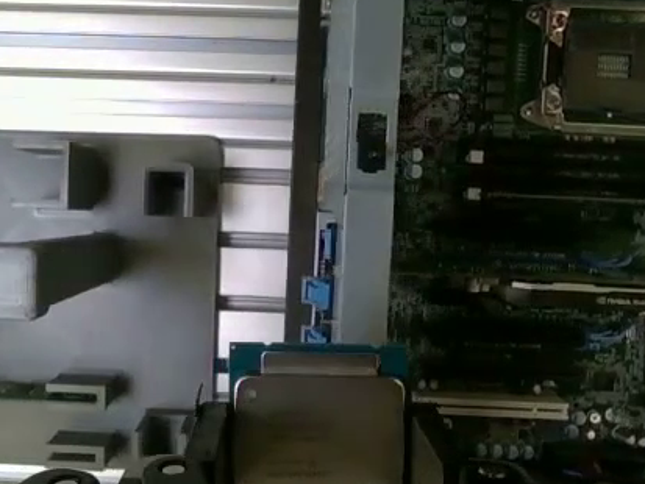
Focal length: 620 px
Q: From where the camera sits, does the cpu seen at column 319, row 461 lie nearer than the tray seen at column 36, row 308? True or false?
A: True.
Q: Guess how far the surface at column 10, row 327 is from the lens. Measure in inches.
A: Depth: 14.4in.
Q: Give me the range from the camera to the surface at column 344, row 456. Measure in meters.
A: 0.156m from the camera.
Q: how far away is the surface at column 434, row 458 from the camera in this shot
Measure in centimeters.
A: 13.5cm or so.
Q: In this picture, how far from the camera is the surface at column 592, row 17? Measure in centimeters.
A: I'd estimate 36.4cm.
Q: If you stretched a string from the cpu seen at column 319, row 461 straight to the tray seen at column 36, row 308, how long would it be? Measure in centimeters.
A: Close to 13.9cm.
